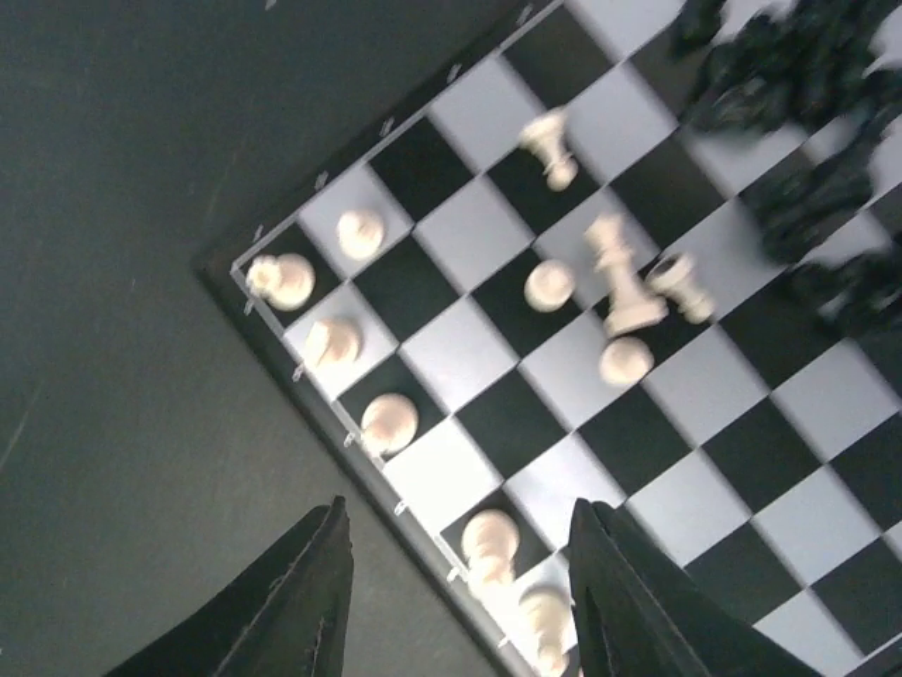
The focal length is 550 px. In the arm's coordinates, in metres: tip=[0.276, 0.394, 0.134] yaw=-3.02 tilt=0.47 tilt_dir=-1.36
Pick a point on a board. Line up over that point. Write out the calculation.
Board: at (750, 454)
Where the gripper would land: (472, 434)
Offset right in the picture ≈ 0.099 m
Offset up in the picture ≈ -0.007 m
Picture right, in the arm's axes = (cos(yaw), sin(yaw)) = (cos(-3.02), sin(-3.02)) = (-0.993, -0.121)
Picture up, in the arm's axes = (-sin(yaw), cos(yaw)) = (0.121, -0.993)
Move = offset right × picture right + offset up × picture up = 0.099 × (-0.993, -0.121) + (-0.007) × (0.121, -0.993) = (-0.099, -0.005) m
Goal = tip + move = (0.276, 0.394) + (-0.099, -0.005) = (0.177, 0.389) m
Length of the move = √((-0.099)² + (-0.005)²) = 0.099 m
Lined up before moving (within 0.02 m)? 0.099 ≥ 0.02, so no
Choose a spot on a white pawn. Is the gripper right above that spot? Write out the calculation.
White pawn: at (543, 134)
Where the gripper would land: (472, 434)
Offset right in the picture ≈ 0.025 m
Offset up in the picture ≈ 0.105 m
Picture right, in the arm's axes = (cos(yaw), sin(yaw)) = (cos(-3.02), sin(-3.02)) = (-0.993, -0.121)
Picture up, in the arm's axes = (-sin(yaw), cos(yaw)) = (0.121, -0.993)
Move = offset right × picture right + offset up × picture up = 0.025 × (-0.993, -0.121) + 0.105 × (0.121, -0.993) = (-0.012, -0.107) m
Goal = tip + move = (0.276, 0.394) + (-0.012, -0.107) = (0.264, 0.287) m
Length of the move = √((-0.012)² + (-0.107)²) = 0.108 m
Lined up (within 0.02 m)? 0.108 ≥ 0.02, so no
